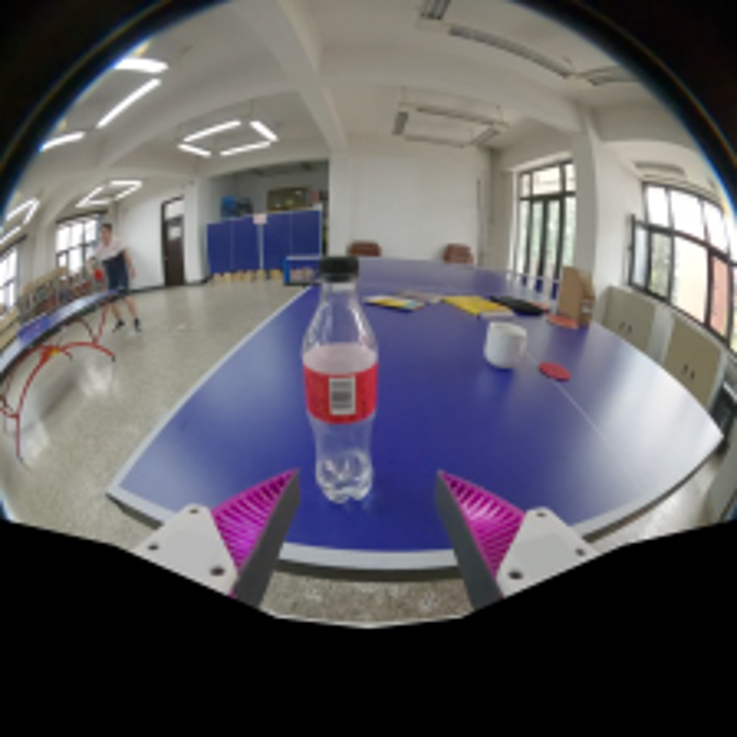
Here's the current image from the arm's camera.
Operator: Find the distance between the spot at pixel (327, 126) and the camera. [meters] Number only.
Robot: 3.4
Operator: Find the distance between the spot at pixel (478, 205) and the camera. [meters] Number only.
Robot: 5.8
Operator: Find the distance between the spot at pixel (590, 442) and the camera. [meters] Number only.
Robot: 0.4
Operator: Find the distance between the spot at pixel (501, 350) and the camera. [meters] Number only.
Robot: 0.6
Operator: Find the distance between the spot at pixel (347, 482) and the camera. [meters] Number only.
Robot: 0.3
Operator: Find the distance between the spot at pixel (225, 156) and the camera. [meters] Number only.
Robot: 5.0
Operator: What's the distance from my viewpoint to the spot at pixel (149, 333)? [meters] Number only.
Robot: 3.1
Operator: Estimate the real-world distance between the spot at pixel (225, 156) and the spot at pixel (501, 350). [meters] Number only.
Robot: 8.0
